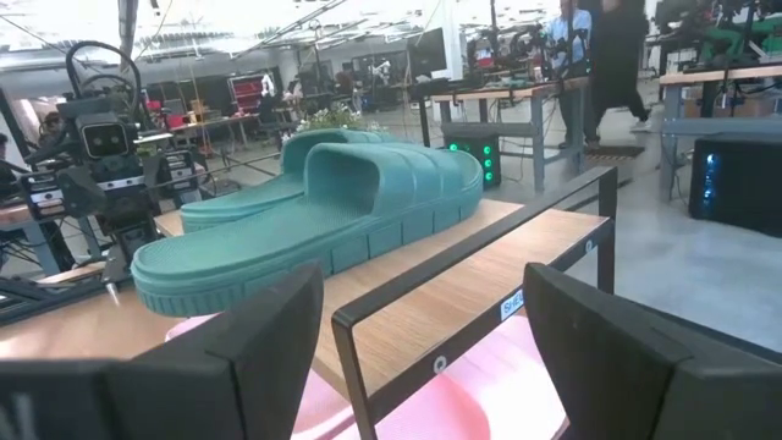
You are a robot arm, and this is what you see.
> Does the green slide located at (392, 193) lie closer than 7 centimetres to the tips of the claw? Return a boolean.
false
